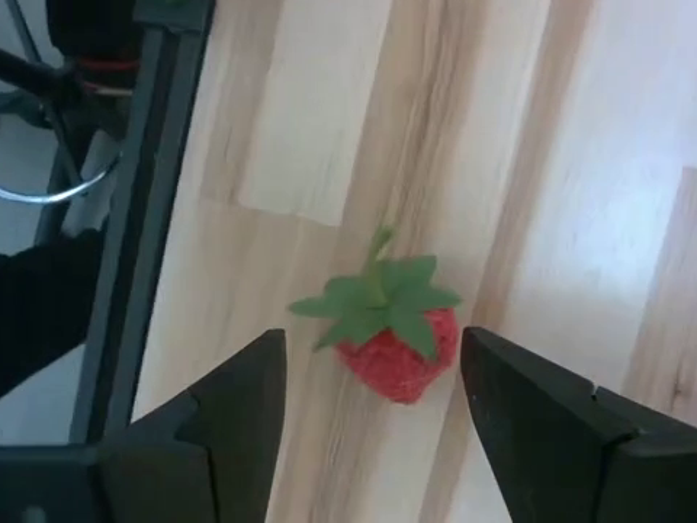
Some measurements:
<question>Identify the one closer to the camera: pixel column 73, row 182 or pixel column 336, row 205.</question>
<answer>Pixel column 336, row 205</answer>
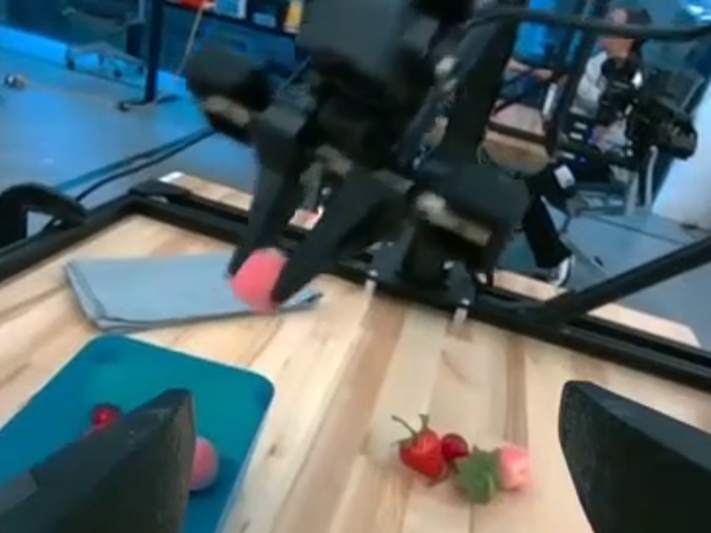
<question>Identify the one closer to the camera: pixel column 465, row 469 or pixel column 243, row 104.</question>
<answer>Pixel column 243, row 104</answer>
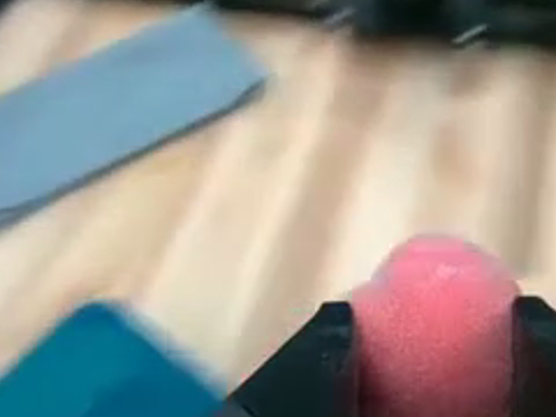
<question>Identify the one closer to the camera: pixel column 348, row 334 or pixel column 123, row 346.</question>
<answer>Pixel column 348, row 334</answer>
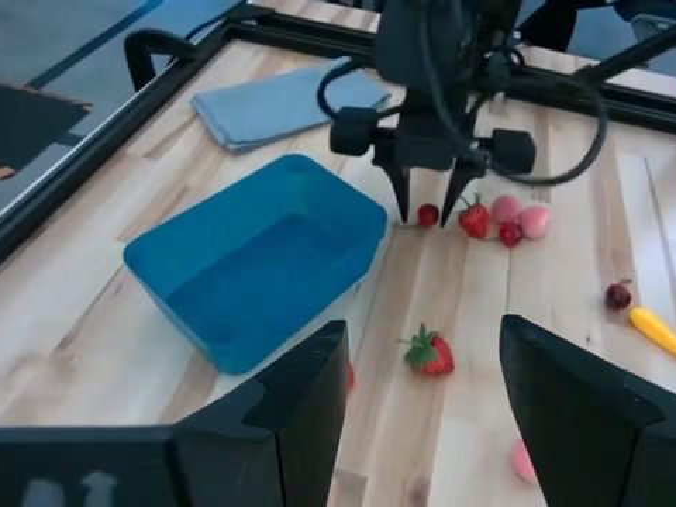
<question>Identify the one closer to the camera: pixel column 358, row 278 or pixel column 93, row 468.</question>
<answer>Pixel column 93, row 468</answer>
